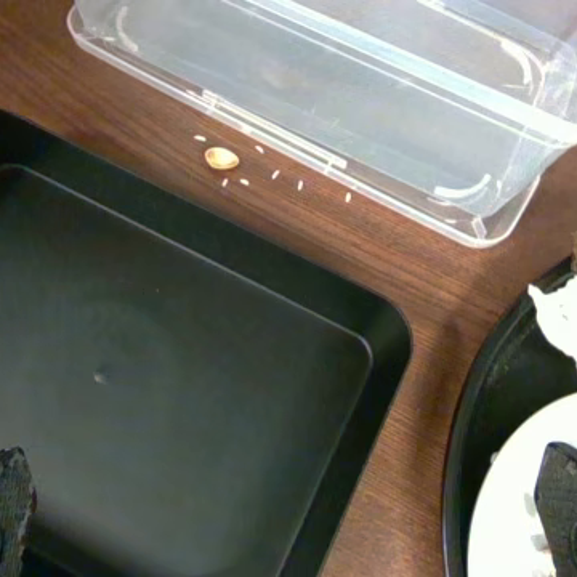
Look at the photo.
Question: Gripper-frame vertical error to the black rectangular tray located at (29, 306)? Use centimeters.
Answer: Go 5.9 cm down.

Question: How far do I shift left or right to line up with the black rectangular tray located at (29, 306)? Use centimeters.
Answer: Approximately 14.0 cm to the left.

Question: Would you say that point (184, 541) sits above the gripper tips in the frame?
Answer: No.

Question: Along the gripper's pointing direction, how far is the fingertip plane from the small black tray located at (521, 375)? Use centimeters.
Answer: Roughly 16.8 cm.

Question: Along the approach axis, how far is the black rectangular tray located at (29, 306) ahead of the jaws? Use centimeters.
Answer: Estimated 17.6 cm.

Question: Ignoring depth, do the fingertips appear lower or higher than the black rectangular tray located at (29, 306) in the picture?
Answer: In the picture, the fingertips appear lower than the black rectangular tray located at (29, 306).

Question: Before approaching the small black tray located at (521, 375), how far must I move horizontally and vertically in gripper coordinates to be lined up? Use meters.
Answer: Shift 0.129 m to the right and 0.098 m down.

